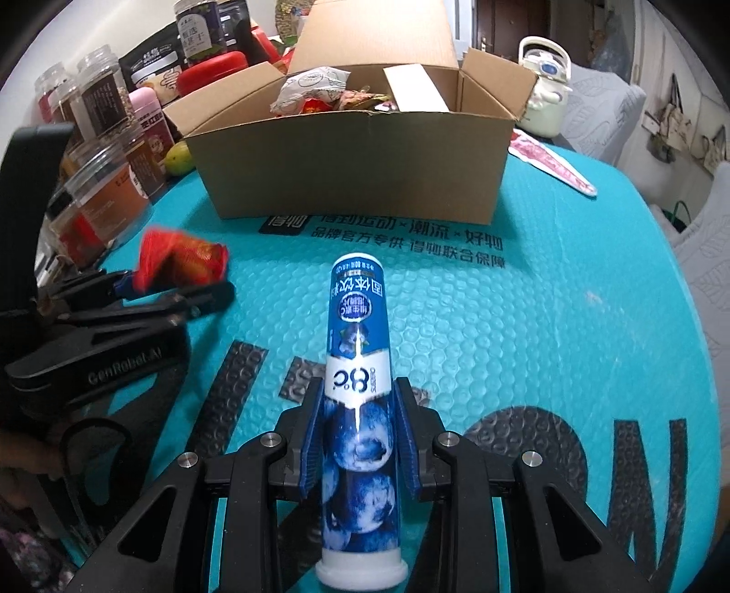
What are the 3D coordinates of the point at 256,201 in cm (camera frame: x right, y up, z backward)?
(-8.2, 8.7, -20.1)

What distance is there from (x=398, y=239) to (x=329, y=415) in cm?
12.7

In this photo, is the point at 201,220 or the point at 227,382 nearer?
the point at 227,382

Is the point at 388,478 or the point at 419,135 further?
the point at 419,135

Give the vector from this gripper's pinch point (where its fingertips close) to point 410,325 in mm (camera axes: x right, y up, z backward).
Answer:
(26, 29, -16)

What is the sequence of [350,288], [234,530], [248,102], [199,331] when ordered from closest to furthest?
[234,530], [350,288], [199,331], [248,102]

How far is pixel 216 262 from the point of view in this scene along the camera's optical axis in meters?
0.156

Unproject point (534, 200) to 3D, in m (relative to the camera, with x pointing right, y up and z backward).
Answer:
(0.160, 0.101, -0.206)

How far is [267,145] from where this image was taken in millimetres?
154

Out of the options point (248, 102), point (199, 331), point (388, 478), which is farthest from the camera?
point (248, 102)

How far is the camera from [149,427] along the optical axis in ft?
0.386

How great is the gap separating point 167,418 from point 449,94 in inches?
17.15

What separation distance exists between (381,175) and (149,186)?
31.3 centimetres

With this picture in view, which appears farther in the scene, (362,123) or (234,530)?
(362,123)

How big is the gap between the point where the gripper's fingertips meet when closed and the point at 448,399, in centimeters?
4.1

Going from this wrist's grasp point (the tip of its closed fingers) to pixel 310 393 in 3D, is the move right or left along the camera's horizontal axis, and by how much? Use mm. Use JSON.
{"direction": "left", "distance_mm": 20}

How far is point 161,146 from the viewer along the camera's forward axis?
283 millimetres

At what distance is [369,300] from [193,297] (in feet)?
0.300

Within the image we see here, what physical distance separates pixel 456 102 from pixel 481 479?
39.7 cm

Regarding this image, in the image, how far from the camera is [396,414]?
0.098 m

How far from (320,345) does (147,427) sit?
116 millimetres

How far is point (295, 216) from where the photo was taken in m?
0.210

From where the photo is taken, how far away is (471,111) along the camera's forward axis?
0.722 feet

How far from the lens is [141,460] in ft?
0.346

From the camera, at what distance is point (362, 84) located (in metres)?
0.281

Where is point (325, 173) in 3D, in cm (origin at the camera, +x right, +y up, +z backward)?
(-2.2, 9.2, -17.1)

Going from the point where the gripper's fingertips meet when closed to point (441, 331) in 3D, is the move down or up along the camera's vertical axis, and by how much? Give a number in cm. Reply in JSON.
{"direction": "up", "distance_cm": 2.6}
